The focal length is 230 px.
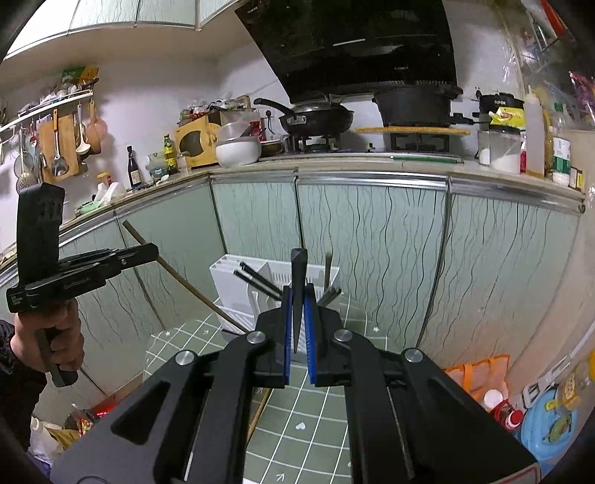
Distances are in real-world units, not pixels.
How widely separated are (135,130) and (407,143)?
4.704 feet

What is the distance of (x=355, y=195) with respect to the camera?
0.604 m

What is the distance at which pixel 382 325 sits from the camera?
2.361 feet

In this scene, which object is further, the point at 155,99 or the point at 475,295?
the point at 155,99

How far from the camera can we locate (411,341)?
668 mm

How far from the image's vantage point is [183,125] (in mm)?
1158

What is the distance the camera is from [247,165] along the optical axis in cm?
81.0

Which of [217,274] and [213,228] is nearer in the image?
[217,274]

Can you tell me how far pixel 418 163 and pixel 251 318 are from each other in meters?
0.510

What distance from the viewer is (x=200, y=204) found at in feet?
3.041

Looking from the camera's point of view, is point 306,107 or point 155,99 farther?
point 155,99

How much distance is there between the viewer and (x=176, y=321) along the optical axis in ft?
2.879

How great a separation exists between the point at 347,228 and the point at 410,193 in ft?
0.702

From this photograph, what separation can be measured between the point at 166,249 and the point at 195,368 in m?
0.895

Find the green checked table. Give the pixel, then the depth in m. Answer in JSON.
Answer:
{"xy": [305, 420], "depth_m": 0.286}

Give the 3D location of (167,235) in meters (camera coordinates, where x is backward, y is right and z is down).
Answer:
(-0.815, -0.507, -0.010)

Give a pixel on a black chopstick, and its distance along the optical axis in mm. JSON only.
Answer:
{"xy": [298, 275], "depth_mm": 106}

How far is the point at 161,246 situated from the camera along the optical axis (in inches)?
31.36

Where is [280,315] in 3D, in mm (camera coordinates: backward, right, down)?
(-97, -6, 34)
